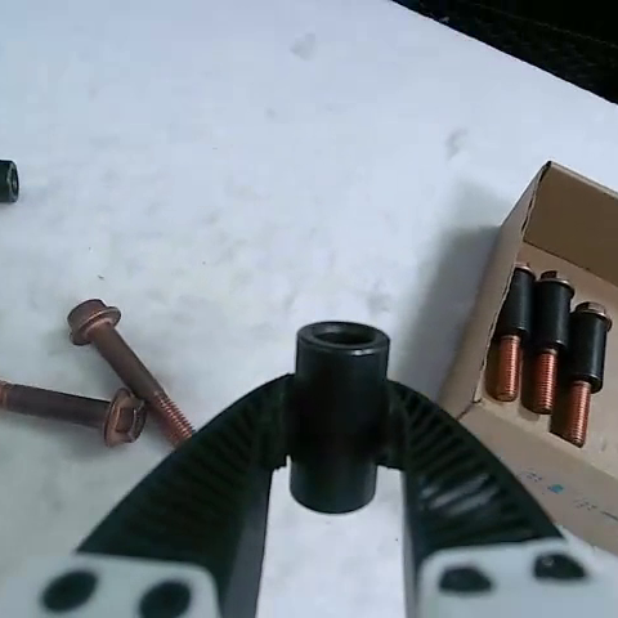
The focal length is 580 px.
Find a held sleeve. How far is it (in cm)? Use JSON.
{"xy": [339, 412], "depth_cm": 11.9}
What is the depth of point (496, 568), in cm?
7.8
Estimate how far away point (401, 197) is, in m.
0.315
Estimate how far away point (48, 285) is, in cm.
23.7
